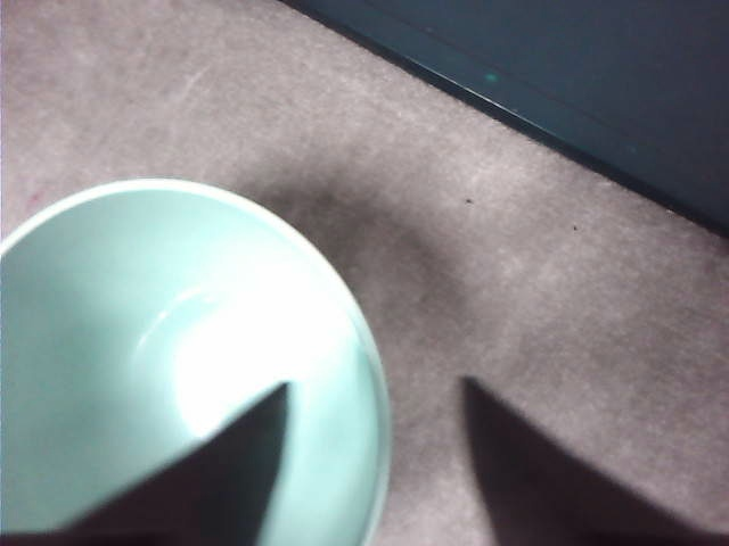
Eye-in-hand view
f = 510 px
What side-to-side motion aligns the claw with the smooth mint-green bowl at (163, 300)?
left: 6.9 cm
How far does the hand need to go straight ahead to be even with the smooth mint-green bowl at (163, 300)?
4.8 cm
